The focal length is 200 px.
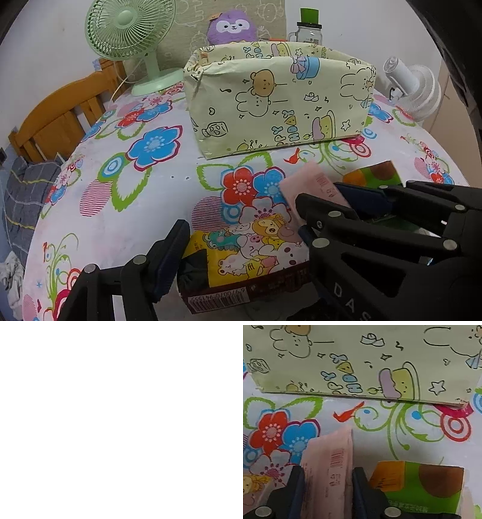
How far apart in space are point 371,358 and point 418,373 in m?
0.037

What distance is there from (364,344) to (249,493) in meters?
0.118

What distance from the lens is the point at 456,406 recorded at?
17.0 centimetres

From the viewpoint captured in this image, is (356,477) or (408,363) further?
(408,363)

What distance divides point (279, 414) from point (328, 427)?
0.047 metres

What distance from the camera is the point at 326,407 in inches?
6.81

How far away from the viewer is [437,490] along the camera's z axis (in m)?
0.098

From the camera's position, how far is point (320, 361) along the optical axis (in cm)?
14.3

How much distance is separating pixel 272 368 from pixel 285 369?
1.2 cm

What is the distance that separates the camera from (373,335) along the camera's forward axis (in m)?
0.124

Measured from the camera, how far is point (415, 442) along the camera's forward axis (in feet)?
0.501

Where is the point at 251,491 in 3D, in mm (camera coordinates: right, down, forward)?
(-63, 41, 101)

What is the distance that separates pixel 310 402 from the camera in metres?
0.175

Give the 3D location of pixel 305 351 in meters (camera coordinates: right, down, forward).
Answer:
(-0.040, -0.051, 0.137)

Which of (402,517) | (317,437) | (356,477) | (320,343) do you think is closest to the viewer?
(402,517)

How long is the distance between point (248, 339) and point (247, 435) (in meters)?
0.081

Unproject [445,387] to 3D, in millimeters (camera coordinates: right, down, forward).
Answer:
(67, -27, 153)

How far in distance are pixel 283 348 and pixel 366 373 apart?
65 millimetres

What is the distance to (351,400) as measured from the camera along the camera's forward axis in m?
0.179

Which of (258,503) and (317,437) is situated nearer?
(258,503)

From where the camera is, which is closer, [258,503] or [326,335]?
[258,503]

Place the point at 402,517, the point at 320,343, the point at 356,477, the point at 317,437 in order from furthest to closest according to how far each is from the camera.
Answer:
the point at 317,437 → the point at 320,343 → the point at 356,477 → the point at 402,517

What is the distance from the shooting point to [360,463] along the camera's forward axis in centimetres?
14.2
